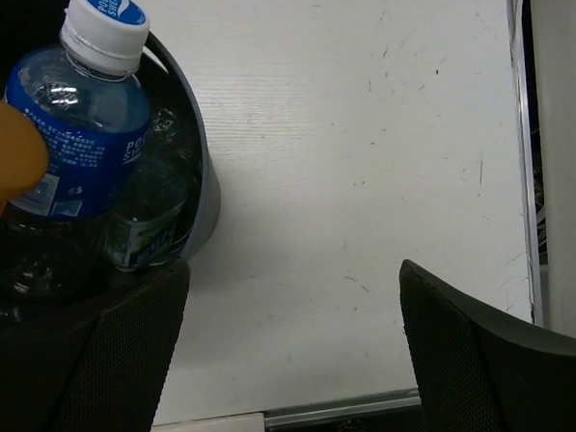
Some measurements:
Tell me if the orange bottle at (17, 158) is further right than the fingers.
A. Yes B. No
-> B
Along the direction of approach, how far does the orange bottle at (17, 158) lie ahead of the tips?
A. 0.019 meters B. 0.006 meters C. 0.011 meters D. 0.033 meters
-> D
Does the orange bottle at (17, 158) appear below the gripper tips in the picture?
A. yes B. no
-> B
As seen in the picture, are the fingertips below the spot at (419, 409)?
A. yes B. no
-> B
